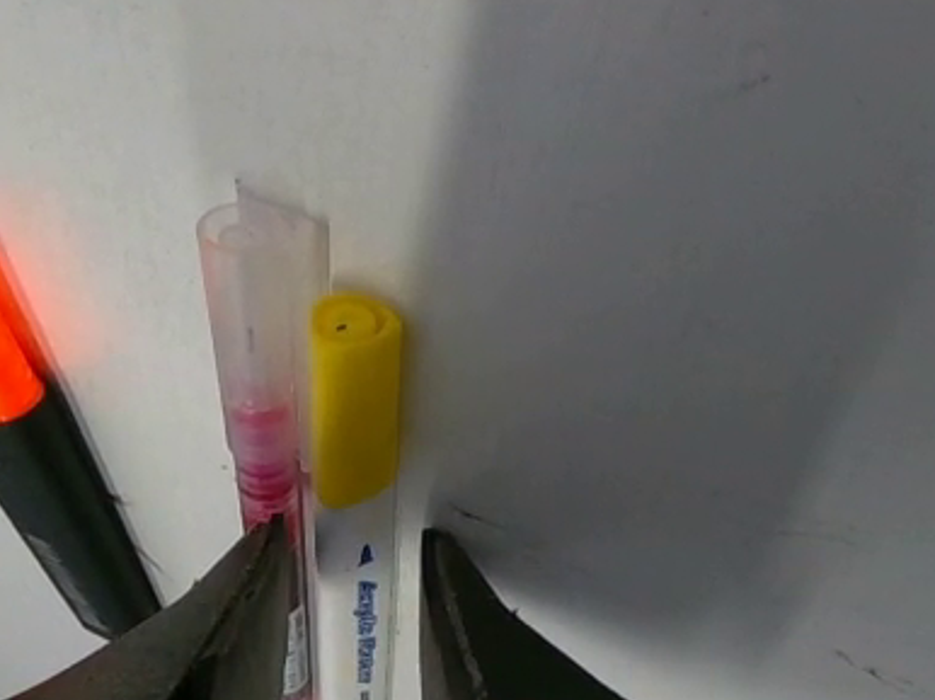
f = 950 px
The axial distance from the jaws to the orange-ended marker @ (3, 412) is 33 mm.
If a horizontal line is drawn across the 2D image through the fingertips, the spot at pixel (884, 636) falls below it.
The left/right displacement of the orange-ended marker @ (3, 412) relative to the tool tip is 68 mm left.
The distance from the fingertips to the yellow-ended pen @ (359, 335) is 43 mm.
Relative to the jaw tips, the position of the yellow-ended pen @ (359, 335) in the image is higher.
